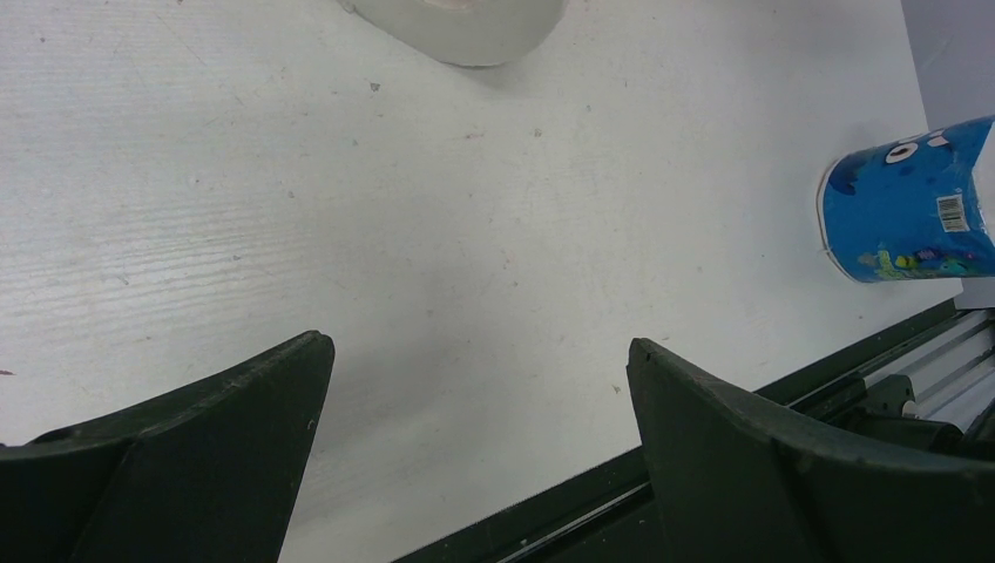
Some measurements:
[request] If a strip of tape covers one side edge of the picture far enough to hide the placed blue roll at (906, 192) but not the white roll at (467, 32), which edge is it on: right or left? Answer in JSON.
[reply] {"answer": "right"}
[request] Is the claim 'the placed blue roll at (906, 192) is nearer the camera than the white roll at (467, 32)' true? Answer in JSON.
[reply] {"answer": "no"}
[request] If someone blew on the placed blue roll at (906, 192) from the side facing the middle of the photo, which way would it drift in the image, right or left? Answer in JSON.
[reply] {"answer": "right"}
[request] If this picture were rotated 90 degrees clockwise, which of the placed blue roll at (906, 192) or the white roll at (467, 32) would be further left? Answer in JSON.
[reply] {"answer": "the placed blue roll"}
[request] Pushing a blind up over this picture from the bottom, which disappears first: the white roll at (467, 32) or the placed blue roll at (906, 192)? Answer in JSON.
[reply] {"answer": "the placed blue roll"}
